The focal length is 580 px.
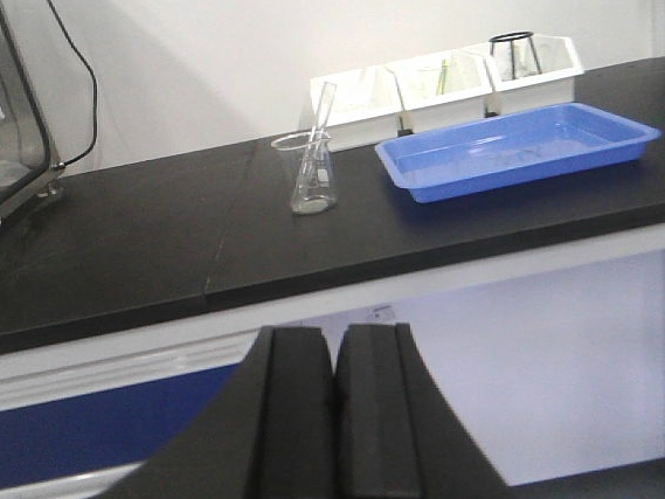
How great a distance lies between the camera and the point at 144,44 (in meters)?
1.196

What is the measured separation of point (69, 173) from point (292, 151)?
30.79 inches

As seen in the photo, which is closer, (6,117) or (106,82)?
(6,117)

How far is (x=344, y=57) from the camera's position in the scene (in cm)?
121.6

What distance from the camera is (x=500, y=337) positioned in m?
1.070

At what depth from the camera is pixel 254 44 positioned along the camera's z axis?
120.1 cm

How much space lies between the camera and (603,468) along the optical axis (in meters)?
1.195

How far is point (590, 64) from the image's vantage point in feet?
4.054

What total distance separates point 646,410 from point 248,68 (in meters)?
1.069

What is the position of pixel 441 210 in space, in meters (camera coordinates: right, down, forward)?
(0.129, -0.046, 0.678)

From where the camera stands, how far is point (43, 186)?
109.1 centimetres

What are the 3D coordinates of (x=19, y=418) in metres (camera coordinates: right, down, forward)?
(-0.360, 0.194, 0.673)

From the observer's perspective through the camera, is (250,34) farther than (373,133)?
Yes

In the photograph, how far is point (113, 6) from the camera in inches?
45.85

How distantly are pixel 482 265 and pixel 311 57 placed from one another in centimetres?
77.3

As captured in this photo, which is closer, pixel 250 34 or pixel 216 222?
pixel 216 222

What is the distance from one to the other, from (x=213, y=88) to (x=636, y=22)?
3.019 ft

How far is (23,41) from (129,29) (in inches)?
8.56

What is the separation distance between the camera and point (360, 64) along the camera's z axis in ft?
4.016

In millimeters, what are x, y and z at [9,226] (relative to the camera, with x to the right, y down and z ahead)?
(-555, -41, 989)

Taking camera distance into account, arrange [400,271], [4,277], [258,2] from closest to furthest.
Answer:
1. [400,271]
2. [4,277]
3. [258,2]

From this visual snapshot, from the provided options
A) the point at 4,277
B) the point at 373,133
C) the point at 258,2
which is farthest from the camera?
the point at 258,2

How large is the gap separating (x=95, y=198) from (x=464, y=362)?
754 mm
